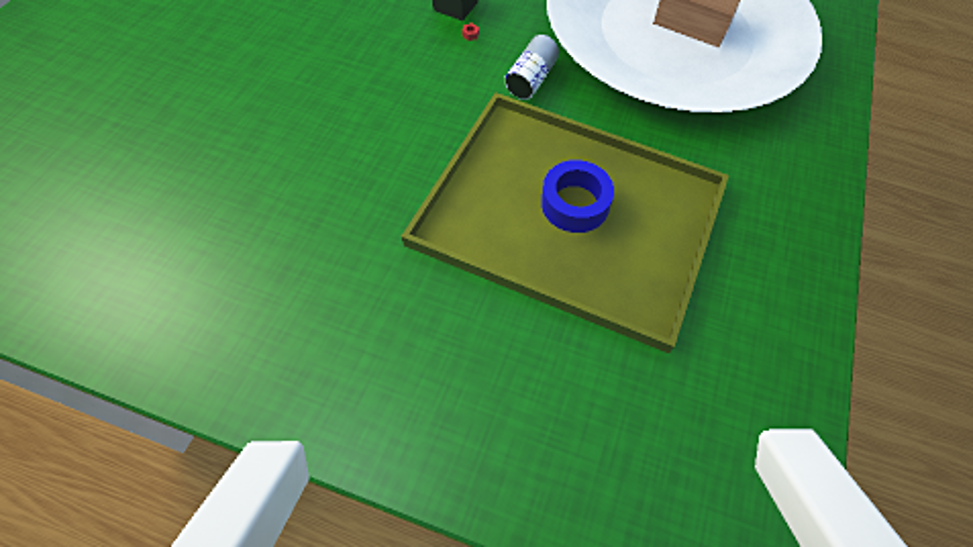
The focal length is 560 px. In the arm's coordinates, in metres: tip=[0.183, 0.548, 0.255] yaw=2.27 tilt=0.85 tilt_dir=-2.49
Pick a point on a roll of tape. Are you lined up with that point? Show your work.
Roll of tape: at (580, 180)
Spot straight below the gripper: (513, 526)
Gap right in the image ≈ 0.049 m
Gap up in the image ≈ 0.226 m
Image right, in the arm's axes = (cos(yaw), sin(yaw)) = (cos(2.27), sin(2.27)) = (-0.644, 0.765)
Image up, in the arm's axes = (-sin(yaw), cos(yaw)) = (-0.765, -0.644)
Move = gap right * image right + gap up * image up = 0.049 * (-0.644, 0.765) + 0.226 * (-0.765, -0.644) = (-0.204, -0.108) m
Goal = tip + move = (0.183, 0.548) + (-0.204, -0.108) = (-0.021, 0.440) m
Length of the move = sqrt((-0.204)^2 + (-0.108)^2) = 0.231 m
Lined up (within 0.02 m)? 0.231 >= 0.02, so no
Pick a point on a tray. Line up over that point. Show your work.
Tray: at (553, 264)
Spot straight below the gripper: (513, 526)
Gap right in the image ≈ 0.028 m
Gap up in the image ≈ 0.161 m
Image right, in the arm's axes = (cos(yaw), sin(yaw)) = (cos(2.27), sin(2.27)) = (-0.644, 0.765)
Image up, in the arm's axes = (-sin(yaw), cos(yaw)) = (-0.765, -0.644)
Move = gap right * image right + gap up * image up = 0.028 * (-0.644, 0.765) + 0.161 * (-0.765, -0.644) = (-0.141, -0.082) m
Goal = tip + move = (0.183, 0.548) + (-0.141, -0.082) = (0.042, 0.466) m
Length of the move = sqrt((-0.141)^2 + (-0.082)^2) = 0.163 m
Lined up before the move (within 0.02 m)? 0.163 >= 0.02, so no
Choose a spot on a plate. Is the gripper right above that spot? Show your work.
Plate: at (668, 62)
Spot straight below the gripper: (513, 526)
Gap right in the image ≈ 0.134 m
Gap up in the image ≈ 0.361 m
Image right, in the arm's axes = (cos(yaw), sin(yaw)) = (cos(2.27), sin(2.27)) = (-0.644, 0.765)
Image up, in the arm's axes = (-sin(yaw), cos(yaw)) = (-0.765, -0.644)
Move = gap right * image right + gap up * image up = 0.134 * (-0.644, 0.765) + 0.361 * (-0.765, -0.644) = (-0.362, -0.130) m
Goal = tip + move = (0.183, 0.548) + (-0.362, -0.130) = (-0.179, 0.418) m
Length of the move = sqrt((-0.362)^2 + (-0.130)^2) = 0.385 m
Lined up (within 0.02 m)? 0.385 >= 0.02, so no
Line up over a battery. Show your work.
Battery: at (531, 68)
Spot straight below the gripper: (513, 526)
Gap right in the image ≈ 0.015 m
Gap up in the image ≈ 0.325 m
Image right, in the arm's axes = (cos(yaw), sin(yaw)) = (cos(2.27), sin(2.27)) = (-0.644, 0.765)
Image up, in the arm's axes = (-sin(yaw), cos(yaw)) = (-0.765, -0.644)
Move = gap right * image right + gap up * image up = 0.015 * (-0.644, 0.765) + 0.325 * (-0.765, -0.644) = (-0.258, -0.198) m
Goal = tip + move = (0.183, 0.548) + (-0.258, -0.198) = (-0.075, 0.350) m
Length of the move = sqrt((-0.258)^2 + (-0.198)^2) = 0.325 m
Lined up before the move (within 0.02 m)? 0.325 >= 0.02, so no
